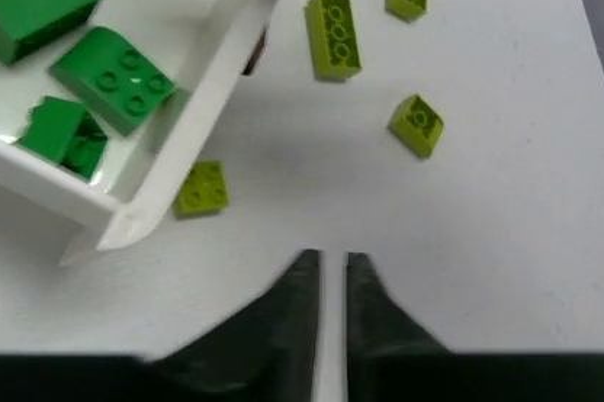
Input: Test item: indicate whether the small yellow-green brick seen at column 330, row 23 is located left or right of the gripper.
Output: left
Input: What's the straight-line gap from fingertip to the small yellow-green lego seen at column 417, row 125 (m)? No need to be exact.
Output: Approximately 0.35m.
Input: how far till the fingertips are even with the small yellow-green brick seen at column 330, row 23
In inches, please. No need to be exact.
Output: Approximately 13in.
